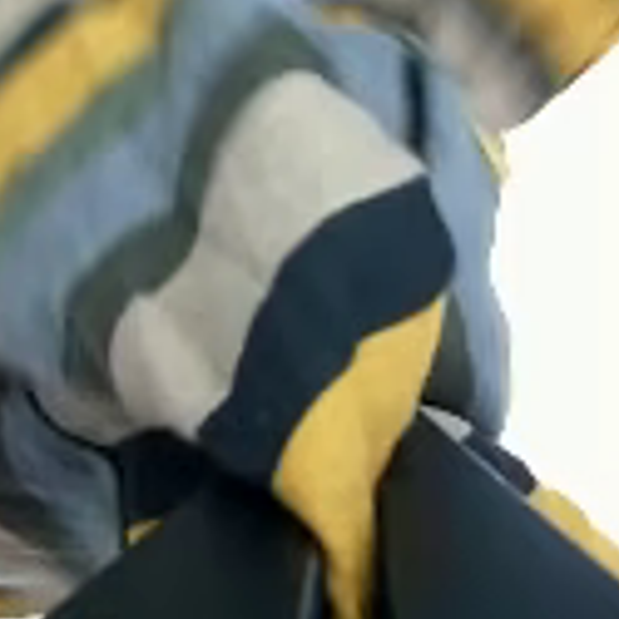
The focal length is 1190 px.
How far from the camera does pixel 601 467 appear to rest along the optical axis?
37.7cm

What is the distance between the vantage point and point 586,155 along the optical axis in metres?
0.390

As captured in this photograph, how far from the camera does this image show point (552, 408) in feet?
1.245

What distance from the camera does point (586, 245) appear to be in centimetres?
38.7

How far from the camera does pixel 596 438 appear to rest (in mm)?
379

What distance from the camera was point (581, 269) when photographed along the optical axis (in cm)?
38.6

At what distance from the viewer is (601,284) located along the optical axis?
386mm

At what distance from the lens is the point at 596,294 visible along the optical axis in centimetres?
38.5

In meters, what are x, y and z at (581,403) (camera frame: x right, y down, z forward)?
(0.087, 0.030, 0.380)

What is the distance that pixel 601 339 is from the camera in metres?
0.384
